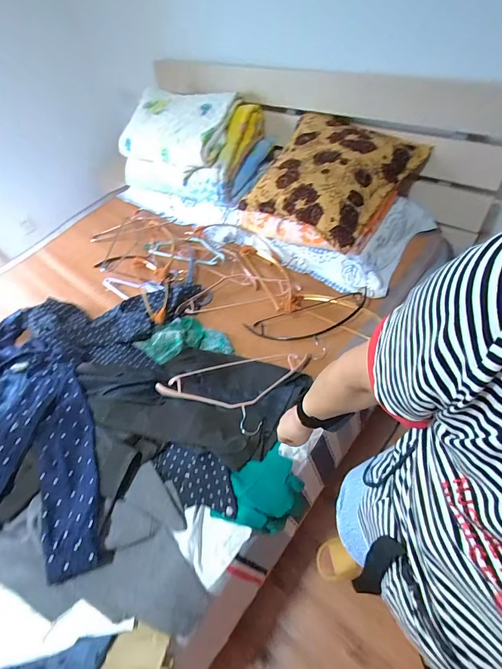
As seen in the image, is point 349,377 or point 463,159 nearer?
point 349,377

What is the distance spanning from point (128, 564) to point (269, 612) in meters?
0.56

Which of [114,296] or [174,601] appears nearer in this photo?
[174,601]

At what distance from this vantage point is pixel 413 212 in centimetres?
114.1

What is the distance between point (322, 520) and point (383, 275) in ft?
2.70

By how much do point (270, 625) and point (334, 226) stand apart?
1212 millimetres

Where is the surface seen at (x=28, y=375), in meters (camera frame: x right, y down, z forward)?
(-0.642, 0.117, 0.986)

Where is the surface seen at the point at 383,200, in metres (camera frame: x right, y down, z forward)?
(0.415, -0.420, 1.067)

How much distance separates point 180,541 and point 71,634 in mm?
246

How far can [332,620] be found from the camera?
39.46 inches

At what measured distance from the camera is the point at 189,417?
0.88 metres

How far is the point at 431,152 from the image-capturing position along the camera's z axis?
108.3 centimetres

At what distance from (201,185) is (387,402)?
1193 millimetres

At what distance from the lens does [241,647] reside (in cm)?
99.4

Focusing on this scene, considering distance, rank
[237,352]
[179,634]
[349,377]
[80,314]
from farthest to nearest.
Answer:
1. [80,314]
2. [237,352]
3. [179,634]
4. [349,377]

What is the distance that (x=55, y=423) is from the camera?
2.869 feet

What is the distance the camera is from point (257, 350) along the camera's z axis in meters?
1.03

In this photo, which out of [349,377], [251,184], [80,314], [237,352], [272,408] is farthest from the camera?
[251,184]

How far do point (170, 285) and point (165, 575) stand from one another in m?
0.85

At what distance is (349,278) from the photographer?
1112mm

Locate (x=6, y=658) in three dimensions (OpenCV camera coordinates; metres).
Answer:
(-0.470, 0.623, 0.657)

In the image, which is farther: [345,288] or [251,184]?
[251,184]

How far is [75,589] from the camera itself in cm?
69.2
